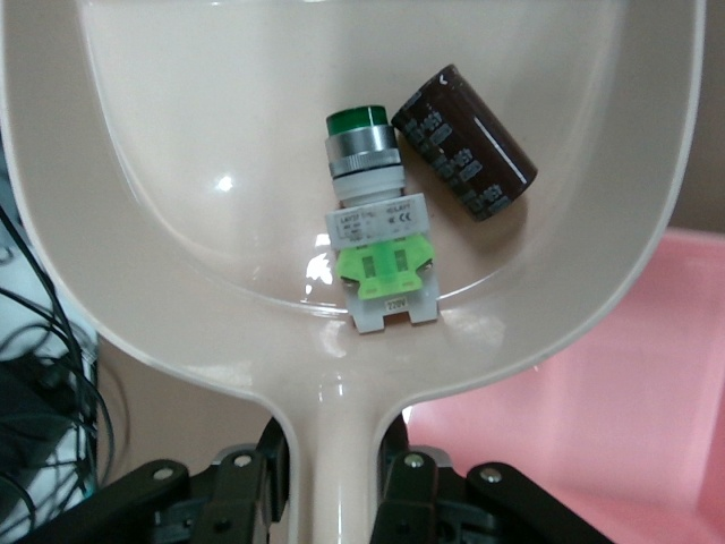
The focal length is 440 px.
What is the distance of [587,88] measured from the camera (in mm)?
188

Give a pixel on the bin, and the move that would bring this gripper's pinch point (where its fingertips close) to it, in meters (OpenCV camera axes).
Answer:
(611,430), offset (0.222, 0.070, 0.212)

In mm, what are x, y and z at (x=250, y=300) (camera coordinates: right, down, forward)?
(-53, 11, 202)

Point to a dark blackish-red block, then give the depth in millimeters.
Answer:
[467,142], 180 millimeters

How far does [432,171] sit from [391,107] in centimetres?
3.5

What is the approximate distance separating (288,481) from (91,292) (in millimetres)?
95

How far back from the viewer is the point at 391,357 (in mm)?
179

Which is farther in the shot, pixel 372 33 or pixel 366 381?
pixel 372 33

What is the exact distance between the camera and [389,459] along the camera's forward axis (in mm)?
124

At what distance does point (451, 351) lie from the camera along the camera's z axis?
0.569 feet

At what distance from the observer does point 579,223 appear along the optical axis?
18.4cm

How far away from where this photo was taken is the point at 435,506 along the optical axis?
0.097m

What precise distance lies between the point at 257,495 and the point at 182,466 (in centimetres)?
3.0

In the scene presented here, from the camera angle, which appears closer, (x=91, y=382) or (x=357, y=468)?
(x=357, y=468)

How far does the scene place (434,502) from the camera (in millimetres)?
96

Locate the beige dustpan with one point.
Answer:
[205, 171]

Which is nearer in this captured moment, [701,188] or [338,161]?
[338,161]

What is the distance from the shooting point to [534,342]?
0.514ft

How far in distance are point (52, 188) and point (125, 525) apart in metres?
0.126

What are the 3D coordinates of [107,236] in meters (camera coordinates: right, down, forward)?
(-0.104, -0.016, 0.176)
